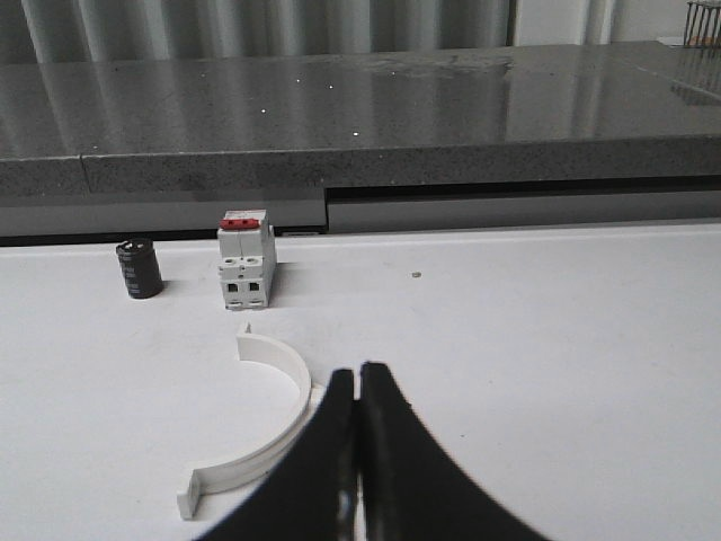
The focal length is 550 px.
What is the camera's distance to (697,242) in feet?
1.775

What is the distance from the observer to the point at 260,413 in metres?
0.363

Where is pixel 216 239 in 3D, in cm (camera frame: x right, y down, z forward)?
(-14.8, -1.9, 58.6)

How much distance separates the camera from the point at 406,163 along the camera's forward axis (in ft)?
1.752

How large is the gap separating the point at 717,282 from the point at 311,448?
1.661 ft

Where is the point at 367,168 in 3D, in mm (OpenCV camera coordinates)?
(11, -86, 535)

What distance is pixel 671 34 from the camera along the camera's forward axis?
1.037 meters

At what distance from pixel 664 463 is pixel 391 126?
0.396 m

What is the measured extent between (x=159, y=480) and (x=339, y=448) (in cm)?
28.0

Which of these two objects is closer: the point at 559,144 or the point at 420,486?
the point at 420,486

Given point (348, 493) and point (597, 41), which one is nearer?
point (348, 493)

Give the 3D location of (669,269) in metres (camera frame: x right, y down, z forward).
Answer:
(0.279, 0.011, 0.499)

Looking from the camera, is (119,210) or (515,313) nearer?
(515,313)

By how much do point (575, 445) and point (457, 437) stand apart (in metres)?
0.068

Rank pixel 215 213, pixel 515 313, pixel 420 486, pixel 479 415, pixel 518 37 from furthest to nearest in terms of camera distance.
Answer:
1. pixel 518 37
2. pixel 215 213
3. pixel 515 313
4. pixel 479 415
5. pixel 420 486

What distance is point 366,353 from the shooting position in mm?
412

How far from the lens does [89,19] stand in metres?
0.979

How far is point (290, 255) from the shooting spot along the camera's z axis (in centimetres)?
54.8

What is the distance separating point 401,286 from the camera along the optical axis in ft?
1.611

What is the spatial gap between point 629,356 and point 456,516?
382 millimetres

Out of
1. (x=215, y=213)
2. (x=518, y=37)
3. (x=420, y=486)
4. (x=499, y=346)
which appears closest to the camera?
(x=420, y=486)

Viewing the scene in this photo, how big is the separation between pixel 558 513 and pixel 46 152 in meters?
0.529

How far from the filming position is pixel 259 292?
0.459 meters
